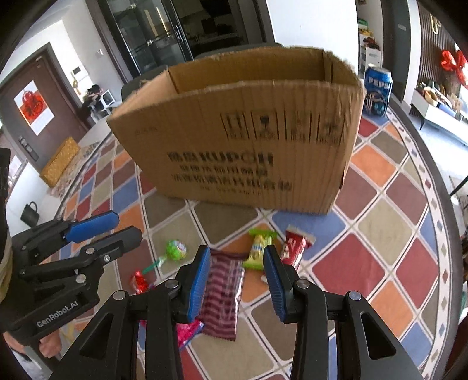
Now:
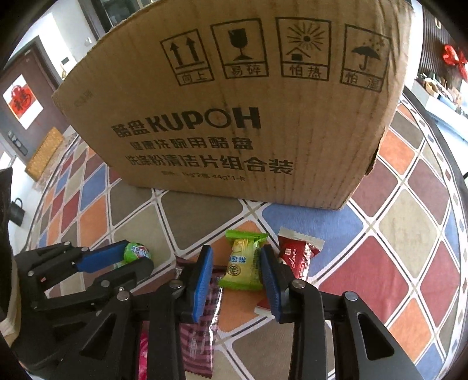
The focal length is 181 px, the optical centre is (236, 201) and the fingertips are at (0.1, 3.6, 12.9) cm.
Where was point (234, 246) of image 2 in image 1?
[255, 239]
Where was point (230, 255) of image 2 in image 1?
[252, 245]
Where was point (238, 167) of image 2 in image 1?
[257, 186]
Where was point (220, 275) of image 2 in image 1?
[244, 259]
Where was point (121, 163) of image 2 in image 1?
[165, 179]
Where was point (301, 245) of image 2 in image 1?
[300, 238]
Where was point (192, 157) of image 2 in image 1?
[227, 178]
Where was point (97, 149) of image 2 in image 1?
[147, 167]
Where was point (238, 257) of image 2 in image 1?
[257, 246]
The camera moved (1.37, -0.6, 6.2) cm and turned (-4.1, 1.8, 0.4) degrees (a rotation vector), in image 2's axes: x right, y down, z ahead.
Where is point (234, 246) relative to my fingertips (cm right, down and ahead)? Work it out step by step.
Match in image 1: (255, 239)
Lens distortion: small
With the camera's turn undone = (255, 239) rotated by (4.1, -1.8, -0.4) degrees = (249, 225)
Parallax in y = 225 - 246 = -21 px
Pixels from centre = 225 - 201 = 24 px
Depth = (focal length * move down - pixels from centre * move ahead) / parallax = (181 * (-0.6) - 24 * 6.2) / (-21) = (-108.6 - 148.8) / (-21) = -257.4 / (-21) = 12.3 cm
Right of the camera ~ -0.2 cm
Down from the camera ~ 3.2 cm
Offset = (right, down, depth) - fingertips = (-0.2, 3.2, 12.3) - (0.1, 3.6, 12.9) = (-0.3, -0.4, -0.6) cm
Between the fingers? yes
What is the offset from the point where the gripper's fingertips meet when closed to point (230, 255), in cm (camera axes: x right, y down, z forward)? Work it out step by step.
Match in image 1: (252, 245)
Lens distortion: small
With the camera's turn undone = (252, 245) rotated by (4.1, -1.8, -0.4) degrees = (246, 231)
Parallax in y = 231 - 255 = -24 px
Pixels from centre = 231 - 201 = 30 px
Depth = (focal length * move down - pixels from centre * move ahead) / parallax = (181 * (-0.6) - 30 * 6.2) / (-24) = (-108.6 - 186) / (-24) = -294.6 / (-24) = 12.3 cm
Right of the camera = (x - centre x) * depth / focal length = (230 - 236) * 12.3 / 181 = -0.4 cm
Down from the camera = (y - centre y) * depth / focal length = (255 - 201) * 12.3 / 181 = 3.7 cm
Offset = (right, down, depth) - fingertips = (-0.4, 3.7, 12.3) - (0.1, 3.6, 12.9) = (-0.5, 0.1, -0.6) cm
Between the fingers? yes
